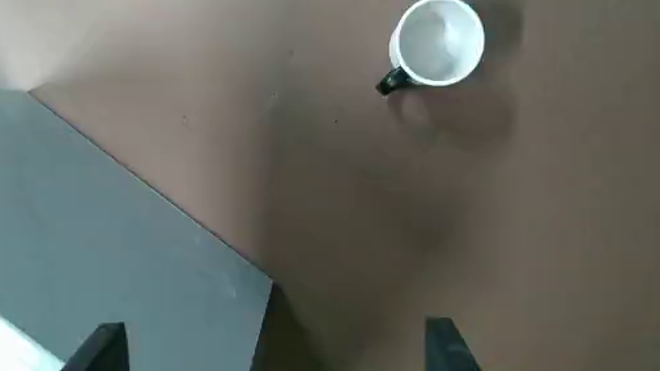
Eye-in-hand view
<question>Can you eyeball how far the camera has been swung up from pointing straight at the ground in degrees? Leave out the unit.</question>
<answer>9</answer>
